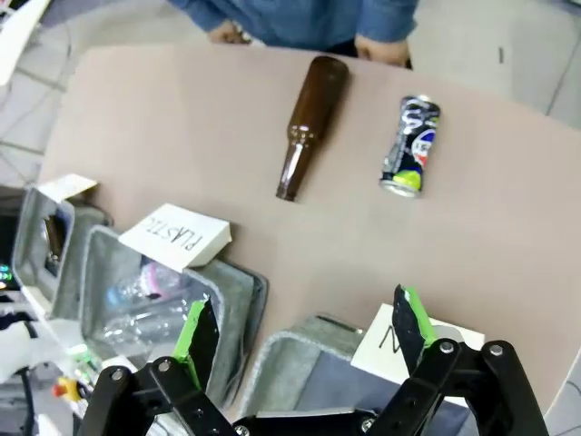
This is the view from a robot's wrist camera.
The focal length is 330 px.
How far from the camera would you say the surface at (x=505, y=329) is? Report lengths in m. 0.326 metres
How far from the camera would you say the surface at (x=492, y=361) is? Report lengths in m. 0.086 metres
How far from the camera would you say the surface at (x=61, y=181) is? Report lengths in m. 0.602 metres
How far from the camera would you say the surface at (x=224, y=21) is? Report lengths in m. 0.527 metres
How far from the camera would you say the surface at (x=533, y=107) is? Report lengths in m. 1.039 metres
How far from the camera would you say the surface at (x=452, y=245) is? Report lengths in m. 0.362 metres
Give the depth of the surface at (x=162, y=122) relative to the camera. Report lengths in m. 0.551 metres
